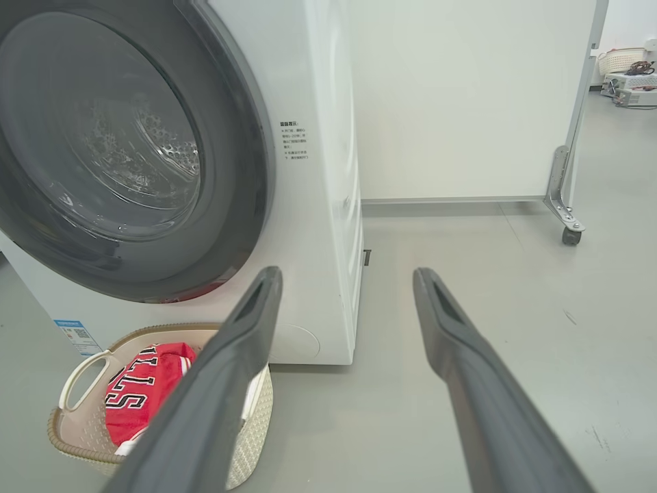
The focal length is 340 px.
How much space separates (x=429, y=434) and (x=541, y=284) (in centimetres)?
48.4

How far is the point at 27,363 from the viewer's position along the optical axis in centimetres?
73.9

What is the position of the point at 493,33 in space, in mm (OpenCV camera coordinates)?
(391, -508, 781)

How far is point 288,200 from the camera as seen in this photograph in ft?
1.427

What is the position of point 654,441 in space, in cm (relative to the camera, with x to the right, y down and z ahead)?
(48.1, 28.9, 46.6)

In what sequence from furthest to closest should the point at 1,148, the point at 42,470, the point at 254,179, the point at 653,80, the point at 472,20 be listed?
the point at 653,80 → the point at 472,20 → the point at 42,470 → the point at 1,148 → the point at 254,179

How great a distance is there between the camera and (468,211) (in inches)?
43.85

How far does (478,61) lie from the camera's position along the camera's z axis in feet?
2.692

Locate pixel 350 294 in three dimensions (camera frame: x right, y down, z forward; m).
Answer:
(0.038, 0.085, 0.599)

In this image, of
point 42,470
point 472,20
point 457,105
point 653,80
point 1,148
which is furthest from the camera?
point 653,80

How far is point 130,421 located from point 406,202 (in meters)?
0.905

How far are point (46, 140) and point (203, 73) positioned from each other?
0.320m

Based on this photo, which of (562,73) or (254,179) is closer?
(254,179)

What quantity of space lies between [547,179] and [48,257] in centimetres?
118.6

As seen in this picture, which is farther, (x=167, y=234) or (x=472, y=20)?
(x=472, y=20)

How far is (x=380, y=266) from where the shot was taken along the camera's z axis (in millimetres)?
912

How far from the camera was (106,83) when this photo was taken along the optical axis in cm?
42.9

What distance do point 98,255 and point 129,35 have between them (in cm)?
31.0

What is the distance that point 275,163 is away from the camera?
40.9cm

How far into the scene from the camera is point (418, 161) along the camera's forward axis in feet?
3.286

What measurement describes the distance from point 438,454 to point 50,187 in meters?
0.697

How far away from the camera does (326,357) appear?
1.992 ft

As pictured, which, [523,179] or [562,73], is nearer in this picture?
[562,73]
